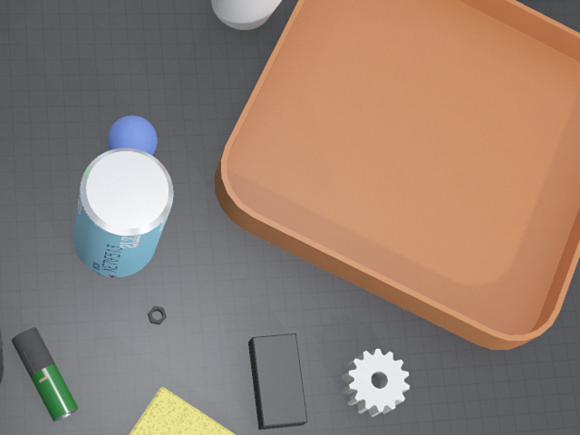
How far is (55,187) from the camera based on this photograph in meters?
0.980

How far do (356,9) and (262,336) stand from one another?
1.037 feet

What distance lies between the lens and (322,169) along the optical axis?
103.0 cm

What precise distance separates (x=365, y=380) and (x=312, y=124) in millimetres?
226

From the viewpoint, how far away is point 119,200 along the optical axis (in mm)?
860

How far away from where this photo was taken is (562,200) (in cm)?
106.9

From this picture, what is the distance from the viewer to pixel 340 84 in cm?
105.8

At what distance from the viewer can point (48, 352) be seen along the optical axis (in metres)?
0.923

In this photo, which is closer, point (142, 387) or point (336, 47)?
point (142, 387)

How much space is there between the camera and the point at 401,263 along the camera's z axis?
3.343ft

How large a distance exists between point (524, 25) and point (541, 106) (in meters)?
0.075

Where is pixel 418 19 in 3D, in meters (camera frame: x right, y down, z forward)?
(0.115, -0.177, 1.094)

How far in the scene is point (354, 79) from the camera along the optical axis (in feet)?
3.486

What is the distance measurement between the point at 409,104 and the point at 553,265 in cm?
18.6

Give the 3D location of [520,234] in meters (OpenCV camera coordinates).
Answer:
(0.198, 0.014, 1.050)

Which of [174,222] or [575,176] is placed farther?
[575,176]
